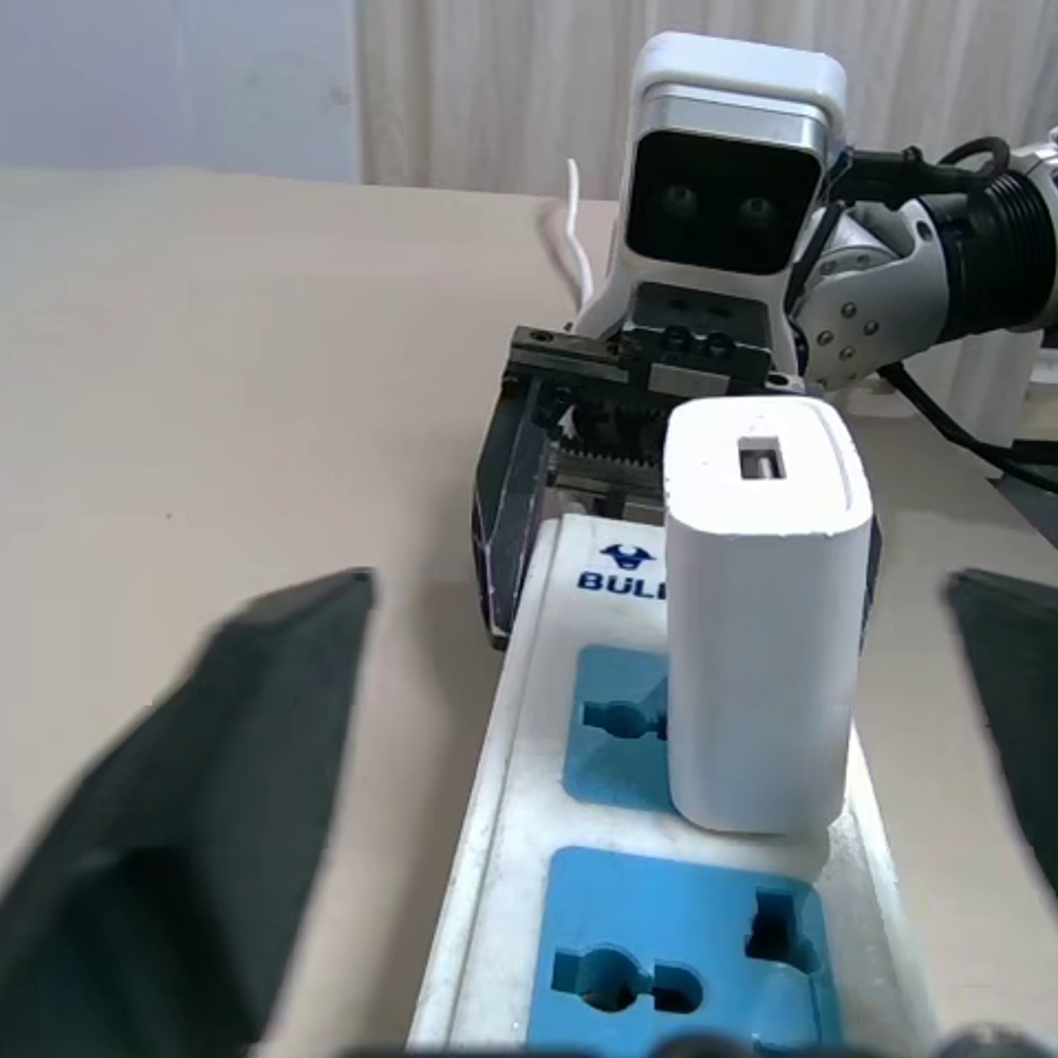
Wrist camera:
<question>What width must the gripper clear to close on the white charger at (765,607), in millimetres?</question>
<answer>24 mm.</answer>
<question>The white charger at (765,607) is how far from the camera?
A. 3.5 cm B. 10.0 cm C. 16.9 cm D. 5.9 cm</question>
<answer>B. 10.0 cm</answer>
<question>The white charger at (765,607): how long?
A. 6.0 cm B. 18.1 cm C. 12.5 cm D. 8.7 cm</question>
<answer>A. 6.0 cm</answer>
